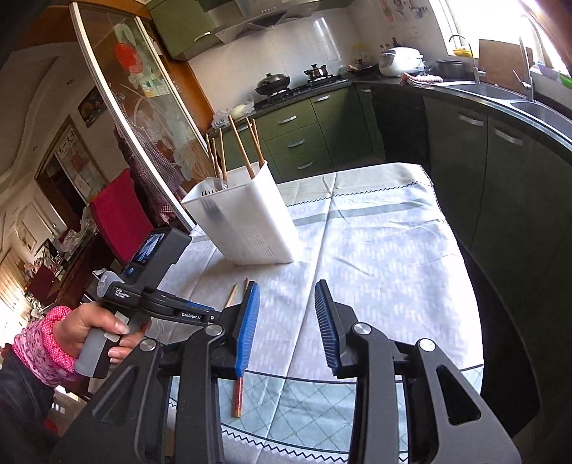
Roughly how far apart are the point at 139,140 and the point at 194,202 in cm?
86.6

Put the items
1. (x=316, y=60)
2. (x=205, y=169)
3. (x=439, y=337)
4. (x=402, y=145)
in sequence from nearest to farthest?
(x=439, y=337), (x=402, y=145), (x=205, y=169), (x=316, y=60)

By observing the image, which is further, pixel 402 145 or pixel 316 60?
pixel 316 60

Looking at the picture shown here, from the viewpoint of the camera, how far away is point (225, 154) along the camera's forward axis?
1.74 m

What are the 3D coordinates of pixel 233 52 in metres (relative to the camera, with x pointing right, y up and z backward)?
(-0.494, 1.789, -1.553)

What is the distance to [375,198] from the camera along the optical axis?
0.39 m

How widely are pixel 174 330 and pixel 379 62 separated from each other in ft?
5.80

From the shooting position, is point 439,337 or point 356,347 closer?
point 356,347

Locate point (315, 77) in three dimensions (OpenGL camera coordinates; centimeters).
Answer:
(27.2, 139.3, -155.8)

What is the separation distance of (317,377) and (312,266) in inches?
6.67

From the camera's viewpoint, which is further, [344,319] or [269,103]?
[269,103]

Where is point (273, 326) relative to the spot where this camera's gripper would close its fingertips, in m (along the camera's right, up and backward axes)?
(-0.016, -0.088, -0.154)

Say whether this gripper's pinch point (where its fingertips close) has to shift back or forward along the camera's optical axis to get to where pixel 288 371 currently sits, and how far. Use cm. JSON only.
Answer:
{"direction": "forward", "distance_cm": 9.8}

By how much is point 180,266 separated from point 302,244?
0.31 meters

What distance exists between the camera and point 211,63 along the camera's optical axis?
1601 mm

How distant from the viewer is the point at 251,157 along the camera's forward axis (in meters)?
1.78

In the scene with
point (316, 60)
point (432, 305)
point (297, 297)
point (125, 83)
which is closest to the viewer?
point (432, 305)

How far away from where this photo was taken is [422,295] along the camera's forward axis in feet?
0.74

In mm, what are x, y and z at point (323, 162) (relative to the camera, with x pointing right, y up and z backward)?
(346, 642, -1854)

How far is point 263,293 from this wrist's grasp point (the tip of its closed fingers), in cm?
21.3

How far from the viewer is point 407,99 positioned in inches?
32.92

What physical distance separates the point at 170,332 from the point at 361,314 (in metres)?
0.33

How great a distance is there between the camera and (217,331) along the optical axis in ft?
0.25

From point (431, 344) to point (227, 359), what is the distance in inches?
3.03

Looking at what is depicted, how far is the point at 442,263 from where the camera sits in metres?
0.24

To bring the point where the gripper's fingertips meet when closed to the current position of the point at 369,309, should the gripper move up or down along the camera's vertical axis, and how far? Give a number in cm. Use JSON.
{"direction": "down", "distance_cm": 5.5}

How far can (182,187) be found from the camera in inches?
45.15
